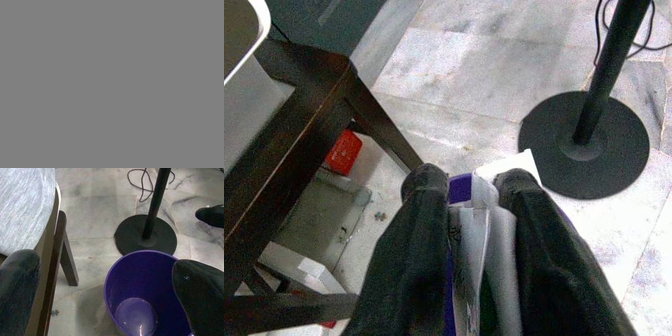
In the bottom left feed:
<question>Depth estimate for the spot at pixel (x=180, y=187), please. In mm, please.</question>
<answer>1186 millimeters</answer>
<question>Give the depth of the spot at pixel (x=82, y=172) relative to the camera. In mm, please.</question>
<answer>1202 millimeters</answer>
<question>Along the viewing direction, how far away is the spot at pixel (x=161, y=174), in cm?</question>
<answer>70.7 centimeters</answer>
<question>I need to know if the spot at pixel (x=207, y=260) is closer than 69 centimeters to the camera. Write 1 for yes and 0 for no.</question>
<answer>0</answer>
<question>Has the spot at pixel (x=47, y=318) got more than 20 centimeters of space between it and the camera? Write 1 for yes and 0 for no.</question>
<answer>1</answer>
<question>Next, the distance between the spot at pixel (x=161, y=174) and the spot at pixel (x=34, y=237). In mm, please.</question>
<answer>589 millimeters</answer>
